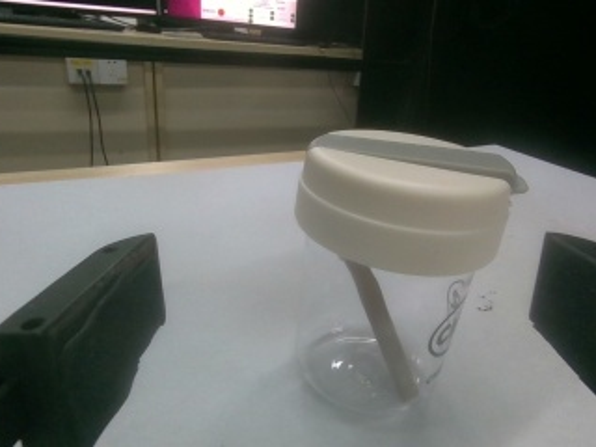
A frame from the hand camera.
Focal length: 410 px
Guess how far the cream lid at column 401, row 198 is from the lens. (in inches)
5.0
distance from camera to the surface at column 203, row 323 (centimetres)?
23.1
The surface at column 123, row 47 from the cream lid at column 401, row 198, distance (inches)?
41.3
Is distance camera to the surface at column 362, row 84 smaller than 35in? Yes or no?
no
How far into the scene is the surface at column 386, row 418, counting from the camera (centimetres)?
18.4
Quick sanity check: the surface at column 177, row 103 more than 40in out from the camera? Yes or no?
yes
